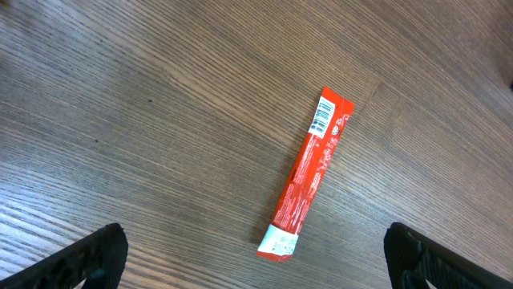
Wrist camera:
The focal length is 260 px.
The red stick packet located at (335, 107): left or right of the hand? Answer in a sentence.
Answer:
Relative to the gripper, the red stick packet is on the right.
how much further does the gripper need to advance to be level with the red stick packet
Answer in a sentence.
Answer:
The forward offset of the red stick packet from the gripper's fingertips along the tool axis is 149 mm.
